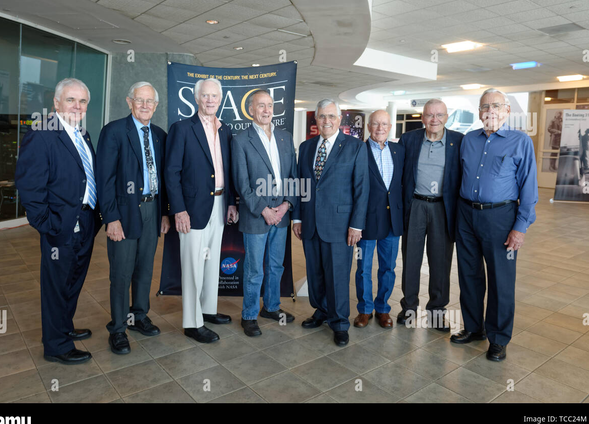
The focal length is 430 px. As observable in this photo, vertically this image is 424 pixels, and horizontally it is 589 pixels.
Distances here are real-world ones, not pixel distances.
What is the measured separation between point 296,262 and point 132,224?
10.3ft

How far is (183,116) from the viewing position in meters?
3.83

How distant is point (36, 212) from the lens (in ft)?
8.39

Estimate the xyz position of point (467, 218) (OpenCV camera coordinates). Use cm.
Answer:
(127, 4, 318)

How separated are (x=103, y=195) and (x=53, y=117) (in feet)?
1.92

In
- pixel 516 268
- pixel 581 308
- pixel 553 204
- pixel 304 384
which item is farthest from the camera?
pixel 553 204

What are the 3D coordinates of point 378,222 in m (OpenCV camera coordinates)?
(0.67, 0.08, 3.47)

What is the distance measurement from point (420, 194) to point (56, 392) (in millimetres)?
2873

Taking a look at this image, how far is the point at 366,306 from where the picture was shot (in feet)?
12.0

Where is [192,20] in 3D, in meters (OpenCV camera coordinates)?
(-1.73, -3.25, 7.22)

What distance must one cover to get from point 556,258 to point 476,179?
4.14 meters

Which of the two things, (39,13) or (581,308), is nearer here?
(581,308)

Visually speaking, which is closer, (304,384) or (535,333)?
(304,384)

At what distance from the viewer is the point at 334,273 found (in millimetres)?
3303

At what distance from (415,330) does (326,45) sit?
7.00 m

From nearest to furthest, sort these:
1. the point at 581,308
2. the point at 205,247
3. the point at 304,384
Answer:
1. the point at 304,384
2. the point at 205,247
3. the point at 581,308

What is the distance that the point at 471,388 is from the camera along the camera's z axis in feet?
8.80

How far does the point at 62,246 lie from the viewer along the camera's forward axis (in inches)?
108

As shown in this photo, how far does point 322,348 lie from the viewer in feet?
10.4

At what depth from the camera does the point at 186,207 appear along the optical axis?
125 inches

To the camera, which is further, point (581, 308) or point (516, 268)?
point (516, 268)

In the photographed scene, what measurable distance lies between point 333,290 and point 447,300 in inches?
40.4

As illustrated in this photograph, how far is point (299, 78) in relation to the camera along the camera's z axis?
46.2 feet
